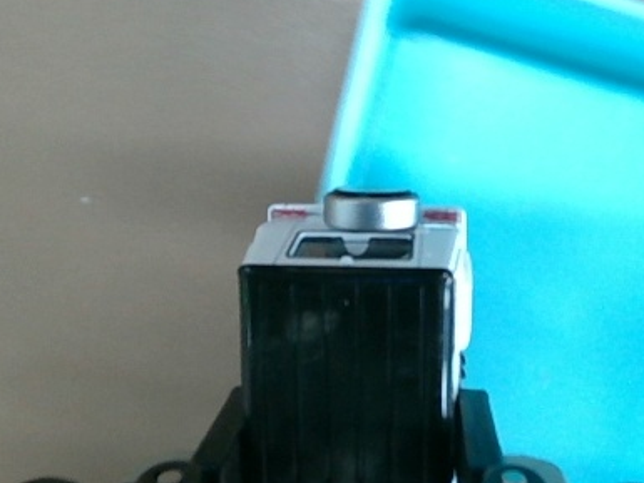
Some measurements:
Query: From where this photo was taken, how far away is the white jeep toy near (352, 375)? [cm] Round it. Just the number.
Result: 13
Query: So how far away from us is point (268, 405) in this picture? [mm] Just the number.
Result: 137
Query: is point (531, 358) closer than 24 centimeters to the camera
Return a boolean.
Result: false
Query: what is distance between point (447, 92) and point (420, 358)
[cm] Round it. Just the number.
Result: 18
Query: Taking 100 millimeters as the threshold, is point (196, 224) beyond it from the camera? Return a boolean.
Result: true
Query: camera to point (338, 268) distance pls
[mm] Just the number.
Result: 129
